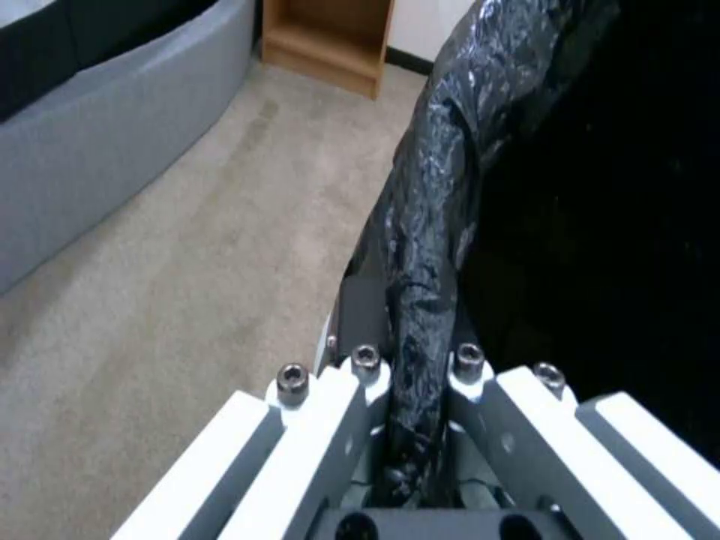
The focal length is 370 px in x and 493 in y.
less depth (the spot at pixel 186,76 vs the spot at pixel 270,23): The spot at pixel 186,76.
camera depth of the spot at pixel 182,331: 565 millimetres.
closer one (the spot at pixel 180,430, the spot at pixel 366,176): The spot at pixel 180,430.
